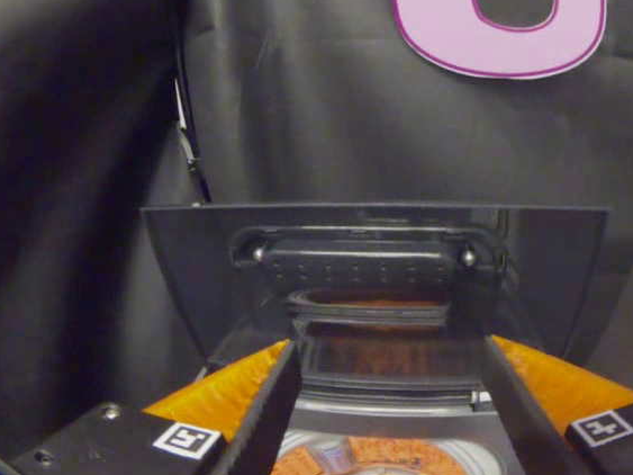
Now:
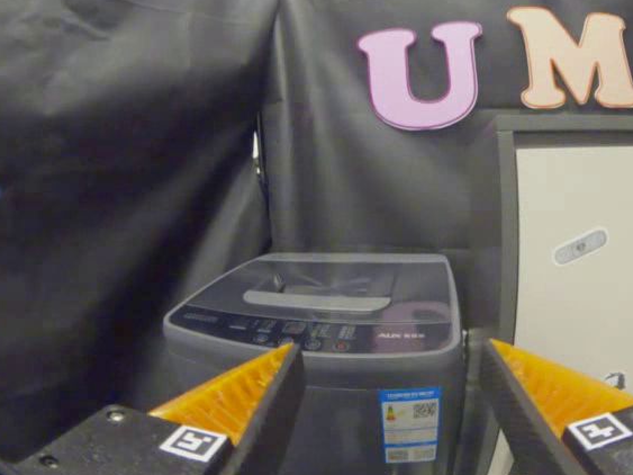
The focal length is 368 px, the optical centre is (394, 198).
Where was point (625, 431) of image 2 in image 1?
on the gripper
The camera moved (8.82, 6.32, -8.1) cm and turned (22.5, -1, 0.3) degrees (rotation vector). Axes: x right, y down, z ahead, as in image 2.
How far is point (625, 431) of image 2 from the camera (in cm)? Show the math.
Same point in image 1: it moves with the camera, so can't triangulate
Estimated depth ≈ 6.0 cm
